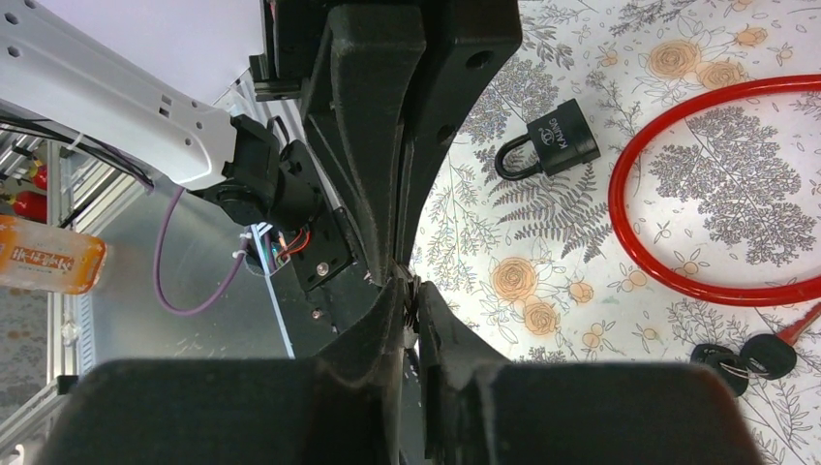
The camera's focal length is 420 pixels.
Input: Which side of the keys near 770,356 do I nudge, right or left, so it ends up farther from the middle of the image?
Output: left
Input: If this photo were rotated 180 degrees, would the padlock near 547,145 end up to the left or right of the keys near 770,356?
Output: right
Input: If horizontal pixel positions are counted from the image's left edge, is the padlock near 547,145's value smaller or larger than the gripper's?
Output: larger
